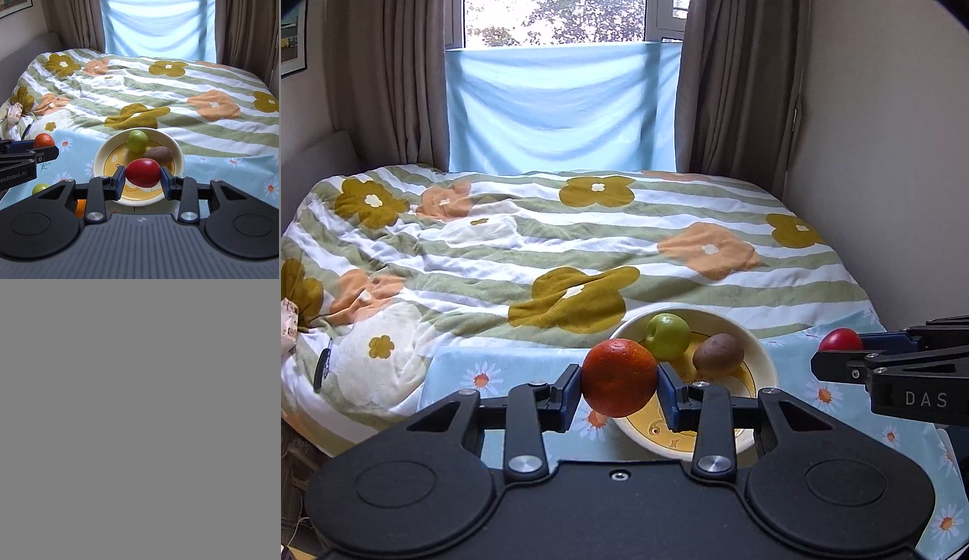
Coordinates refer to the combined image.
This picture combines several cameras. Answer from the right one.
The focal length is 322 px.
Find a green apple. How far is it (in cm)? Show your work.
Pixel: (668, 336)
Opposite edges: (646, 328), (687, 348)
Size in pixels = √((687 − 646)² + (348 − 328)²) = 46 px
Physical size ≈ 5.1 cm
Distance = focal length × physical size / size in pixels = 322 × 5.1 / 46 = 35.7 cm
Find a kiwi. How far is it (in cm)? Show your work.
Pixel: (719, 354)
Opposite edges: (712, 335), (723, 376)
Size in pixels = √((723 − 712)² + (376 − 335)²) = 42 px
Physical size ≈ 4.8 cm
Distance = focal length × physical size / size in pixels = 322 × 4.8 / 42 = 36.8 cm
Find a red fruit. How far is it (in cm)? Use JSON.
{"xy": [841, 339], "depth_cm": 16.1}
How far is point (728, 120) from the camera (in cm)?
121.9
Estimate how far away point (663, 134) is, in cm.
142.7
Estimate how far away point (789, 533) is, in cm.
3.8
